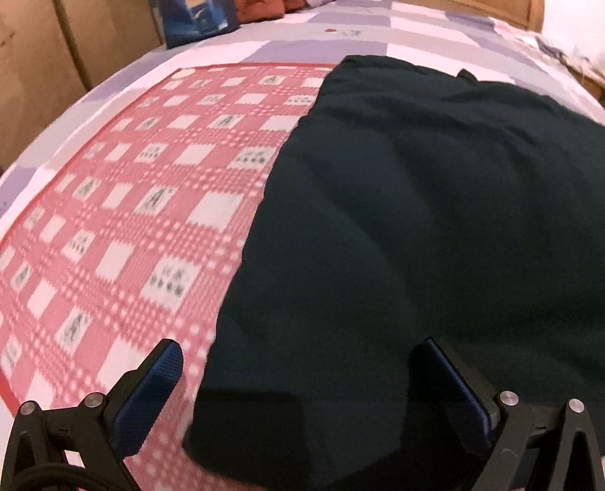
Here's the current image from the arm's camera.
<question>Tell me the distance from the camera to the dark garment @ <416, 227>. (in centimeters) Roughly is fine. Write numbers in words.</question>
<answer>Twelve centimetres</answer>
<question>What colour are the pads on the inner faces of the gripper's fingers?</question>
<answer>The pads on the gripper's fingers are dark blue.</answer>
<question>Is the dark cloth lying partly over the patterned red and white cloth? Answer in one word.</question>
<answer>Yes</answer>
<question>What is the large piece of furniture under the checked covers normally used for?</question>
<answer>It is normally used for sleeping or resting on.</answer>
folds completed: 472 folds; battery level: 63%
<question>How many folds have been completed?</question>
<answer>472 folds have been completed.</answer>
